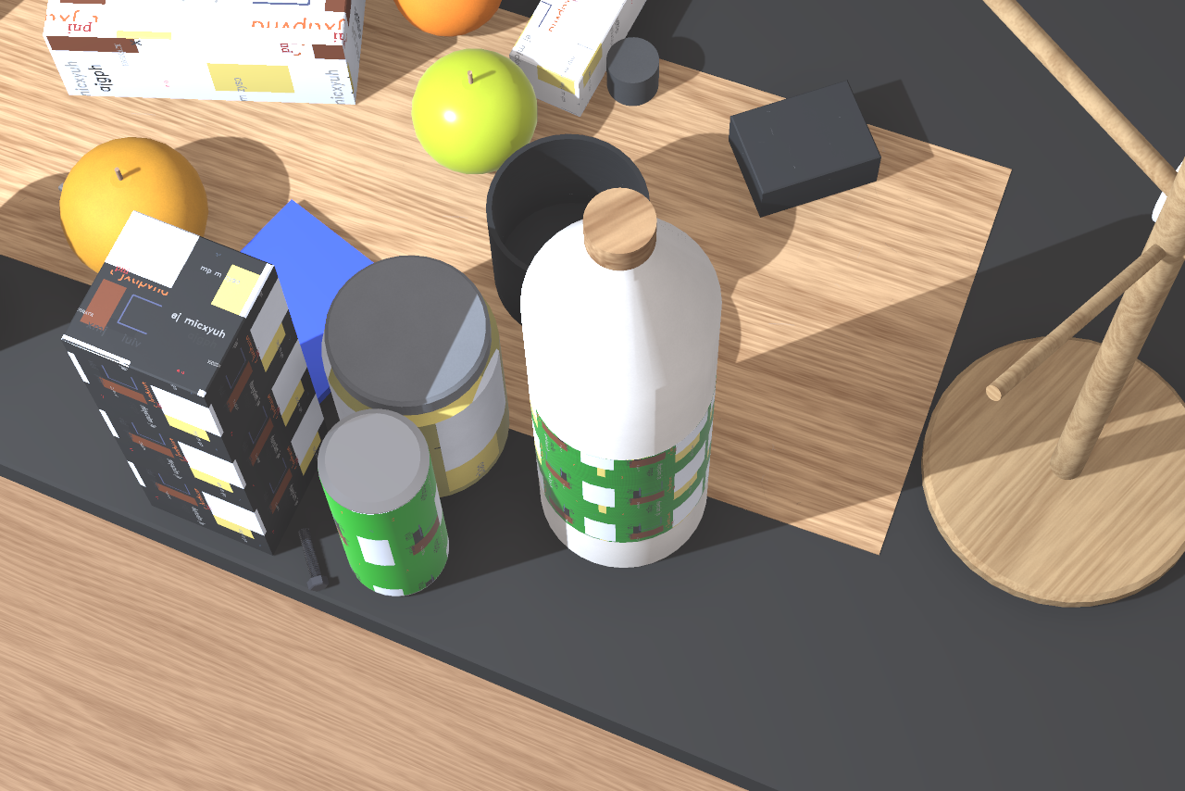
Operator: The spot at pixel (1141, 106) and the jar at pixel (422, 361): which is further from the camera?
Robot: The spot at pixel (1141, 106).
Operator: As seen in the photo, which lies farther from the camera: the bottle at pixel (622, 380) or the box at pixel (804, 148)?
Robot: The box is further away.
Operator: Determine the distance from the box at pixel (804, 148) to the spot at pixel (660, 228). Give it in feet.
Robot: Somewhere around 1 ft.
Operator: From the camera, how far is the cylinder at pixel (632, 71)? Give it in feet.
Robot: It's 4 ft away.
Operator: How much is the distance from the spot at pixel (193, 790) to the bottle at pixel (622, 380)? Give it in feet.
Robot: Close to 4 ft.
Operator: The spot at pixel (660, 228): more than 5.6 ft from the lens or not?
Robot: No.
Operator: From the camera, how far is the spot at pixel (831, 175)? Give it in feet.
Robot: 4 ft from the camera.
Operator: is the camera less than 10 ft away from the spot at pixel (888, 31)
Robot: Yes.
